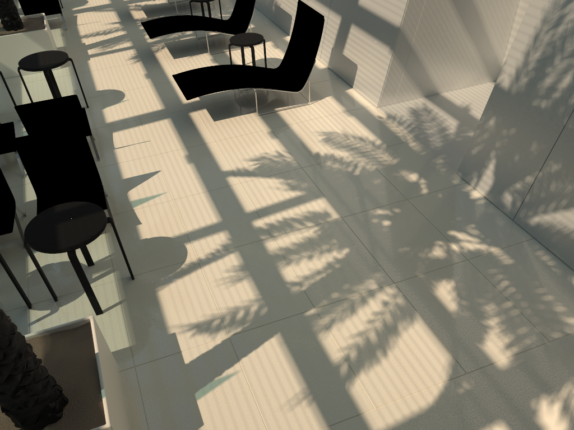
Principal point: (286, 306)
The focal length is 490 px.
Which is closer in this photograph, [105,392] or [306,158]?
[105,392]

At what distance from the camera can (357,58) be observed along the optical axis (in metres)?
7.42

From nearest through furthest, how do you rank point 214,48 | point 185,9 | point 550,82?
point 550,82
point 214,48
point 185,9

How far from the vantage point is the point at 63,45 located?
31.3ft

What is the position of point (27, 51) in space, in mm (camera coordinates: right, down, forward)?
(-4429, -4355, 8349)

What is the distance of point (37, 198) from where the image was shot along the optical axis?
212 inches

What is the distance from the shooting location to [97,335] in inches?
138

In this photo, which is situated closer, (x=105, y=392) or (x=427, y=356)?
(x=105, y=392)

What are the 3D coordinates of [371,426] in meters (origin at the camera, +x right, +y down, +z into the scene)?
(0.62, 0.90, 3.61)

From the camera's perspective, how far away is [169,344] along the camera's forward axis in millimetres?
4232

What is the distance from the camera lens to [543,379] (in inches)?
151

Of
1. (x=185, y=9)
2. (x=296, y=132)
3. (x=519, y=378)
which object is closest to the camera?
(x=519, y=378)

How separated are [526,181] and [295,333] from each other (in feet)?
9.52

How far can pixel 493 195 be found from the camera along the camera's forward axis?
5402 millimetres

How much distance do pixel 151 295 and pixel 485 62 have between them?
6.15 metres

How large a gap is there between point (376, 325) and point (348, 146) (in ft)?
10.2

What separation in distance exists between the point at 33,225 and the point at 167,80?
4998mm

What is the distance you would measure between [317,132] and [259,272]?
114 inches

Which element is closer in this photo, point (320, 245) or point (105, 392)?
point (105, 392)

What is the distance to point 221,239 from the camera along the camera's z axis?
5.19 metres

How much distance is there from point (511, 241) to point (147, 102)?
5737 millimetres

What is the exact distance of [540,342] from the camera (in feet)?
13.4

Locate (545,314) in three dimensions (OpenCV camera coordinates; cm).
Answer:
(227, 8, 429)
